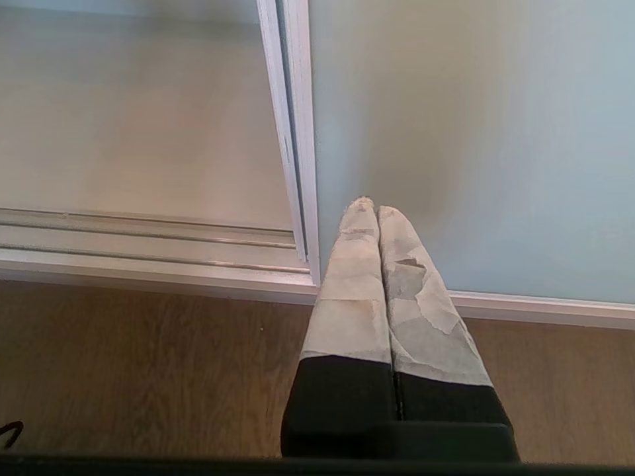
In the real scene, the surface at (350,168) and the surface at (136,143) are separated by 21.8 in, point to point.
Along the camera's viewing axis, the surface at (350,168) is 15.3 in out.
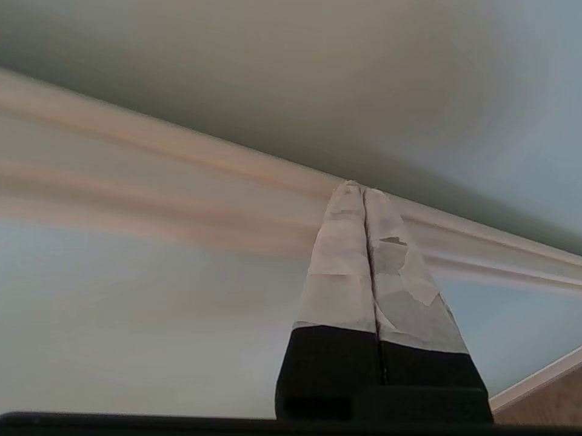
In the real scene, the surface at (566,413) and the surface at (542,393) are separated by 1.6 in, point to point.
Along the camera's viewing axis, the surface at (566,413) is 22.4 in out.
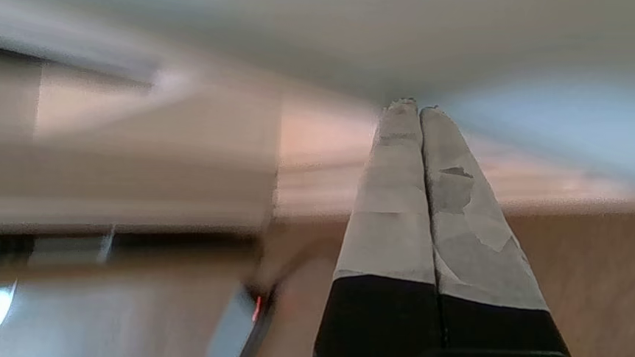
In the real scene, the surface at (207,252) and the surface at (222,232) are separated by 3.0 in, point to point.
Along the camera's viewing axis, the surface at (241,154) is 38.1 in out.
